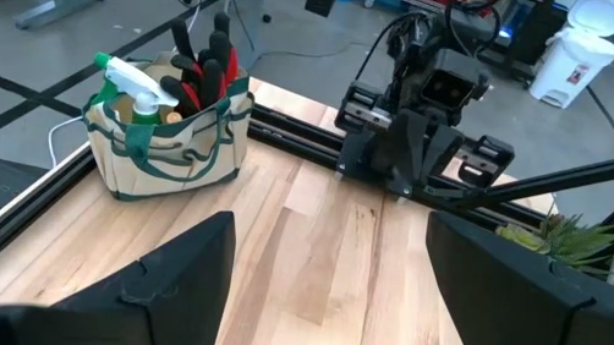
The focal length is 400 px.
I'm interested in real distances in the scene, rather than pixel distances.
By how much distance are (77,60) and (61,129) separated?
62.8 cm

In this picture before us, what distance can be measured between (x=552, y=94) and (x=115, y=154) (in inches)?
154.38

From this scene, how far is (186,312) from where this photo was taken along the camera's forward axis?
7.3cm

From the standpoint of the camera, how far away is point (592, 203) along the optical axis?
234.5cm

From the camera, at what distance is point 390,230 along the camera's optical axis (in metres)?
0.586

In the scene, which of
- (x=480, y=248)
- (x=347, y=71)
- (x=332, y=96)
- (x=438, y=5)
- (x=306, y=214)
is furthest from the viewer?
(x=438, y=5)

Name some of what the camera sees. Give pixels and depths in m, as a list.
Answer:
- red-and-black gloves (212, 63): 0.434 m

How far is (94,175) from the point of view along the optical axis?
0.508 meters

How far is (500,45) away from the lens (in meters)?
3.824

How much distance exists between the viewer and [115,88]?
42.1 centimetres

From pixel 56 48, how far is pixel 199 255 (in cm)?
260.0

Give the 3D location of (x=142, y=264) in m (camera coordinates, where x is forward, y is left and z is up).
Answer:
(0.074, 0.031, -0.017)

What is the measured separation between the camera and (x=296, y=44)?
302.5cm

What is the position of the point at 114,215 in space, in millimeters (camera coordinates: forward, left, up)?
(474, 233, -52)

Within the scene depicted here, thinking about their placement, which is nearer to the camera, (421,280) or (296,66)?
(421,280)

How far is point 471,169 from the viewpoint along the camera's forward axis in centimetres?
44.4

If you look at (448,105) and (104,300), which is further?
(448,105)

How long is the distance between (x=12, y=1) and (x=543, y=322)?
318.5cm
